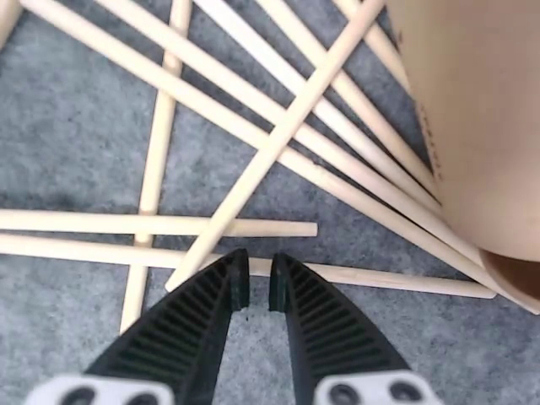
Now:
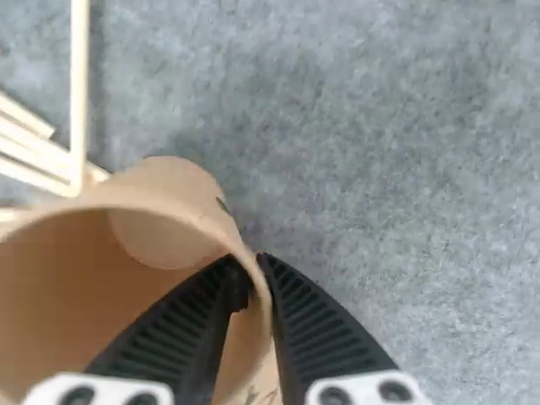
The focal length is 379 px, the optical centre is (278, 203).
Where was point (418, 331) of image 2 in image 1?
out of view
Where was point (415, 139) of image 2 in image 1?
out of view
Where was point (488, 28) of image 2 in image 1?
out of view
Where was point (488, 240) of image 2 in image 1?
out of view
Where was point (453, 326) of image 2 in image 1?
out of view
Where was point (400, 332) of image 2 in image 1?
out of view
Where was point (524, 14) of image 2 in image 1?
out of view
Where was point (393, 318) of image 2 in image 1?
out of view
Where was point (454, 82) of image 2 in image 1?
out of view
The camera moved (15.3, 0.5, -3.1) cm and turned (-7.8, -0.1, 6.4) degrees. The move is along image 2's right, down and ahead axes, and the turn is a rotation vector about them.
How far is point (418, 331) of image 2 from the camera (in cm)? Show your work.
Match in image 1: out of view, so can't triangulate
Depth by eye ≈ 22.2 cm
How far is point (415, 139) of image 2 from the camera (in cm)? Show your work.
Match in image 1: out of view, so can't triangulate
Depth by eye ≈ 18.7 cm
